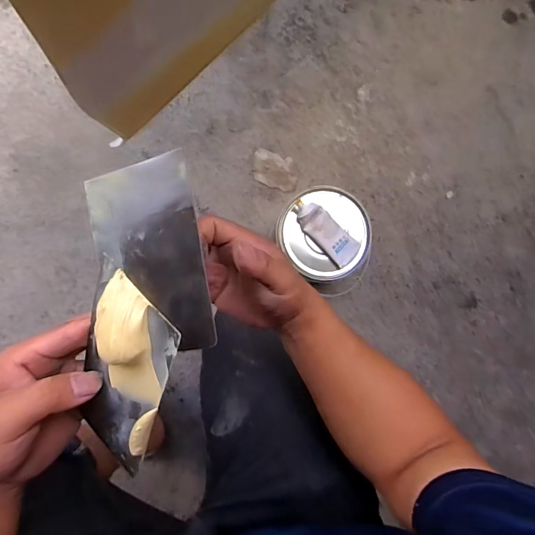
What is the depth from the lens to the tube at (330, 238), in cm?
65.4
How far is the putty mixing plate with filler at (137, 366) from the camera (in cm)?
25.8
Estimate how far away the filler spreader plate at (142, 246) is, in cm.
28.4
